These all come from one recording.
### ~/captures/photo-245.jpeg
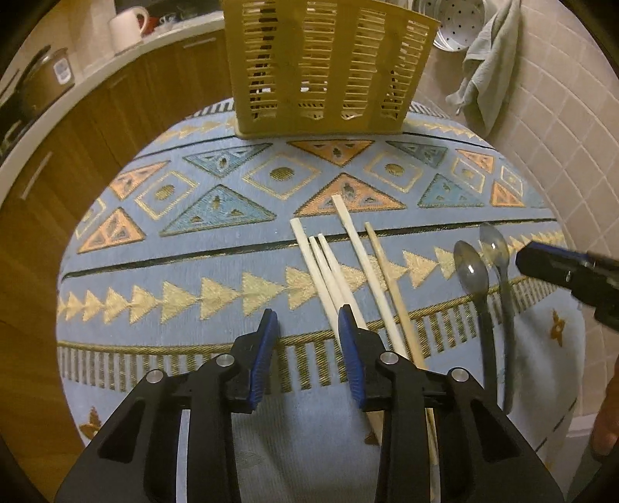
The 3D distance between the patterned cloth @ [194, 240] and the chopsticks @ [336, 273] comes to 10 centimeters.
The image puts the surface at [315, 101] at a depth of 18 centimeters.
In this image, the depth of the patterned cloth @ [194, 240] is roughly 15 centimeters.
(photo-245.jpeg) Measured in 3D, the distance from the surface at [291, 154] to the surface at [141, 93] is 100 centimeters.
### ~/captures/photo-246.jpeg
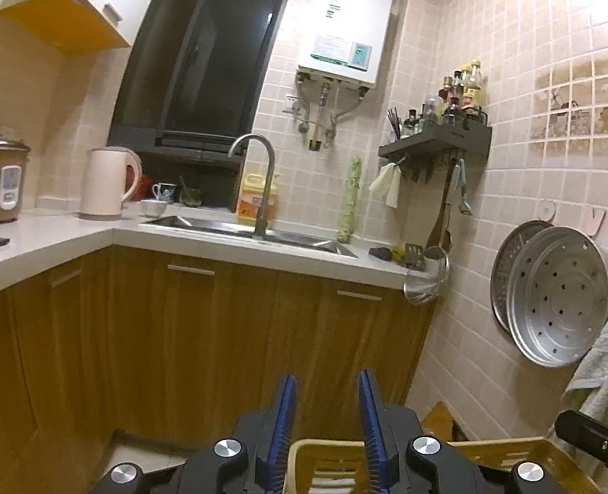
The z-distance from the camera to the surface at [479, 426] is 68 centimeters.
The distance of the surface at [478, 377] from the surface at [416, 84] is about 121 centimeters.
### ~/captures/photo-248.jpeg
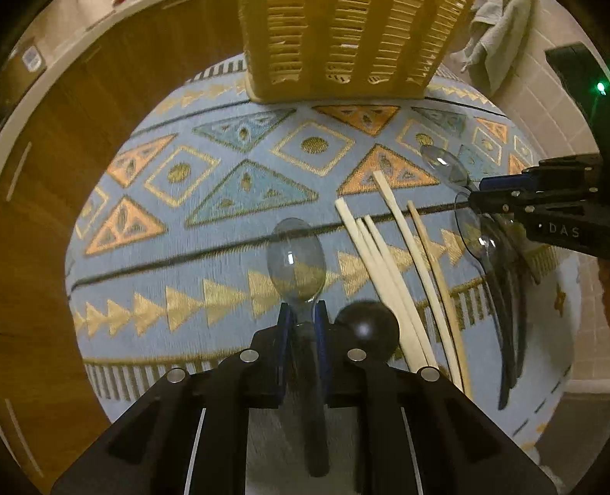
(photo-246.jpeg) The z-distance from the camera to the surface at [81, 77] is 109 centimeters.
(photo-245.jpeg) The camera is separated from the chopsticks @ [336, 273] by 15 centimeters.
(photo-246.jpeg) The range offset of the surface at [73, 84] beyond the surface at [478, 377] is 34 centimeters.
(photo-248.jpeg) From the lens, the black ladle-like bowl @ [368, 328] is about 12 centimeters away.
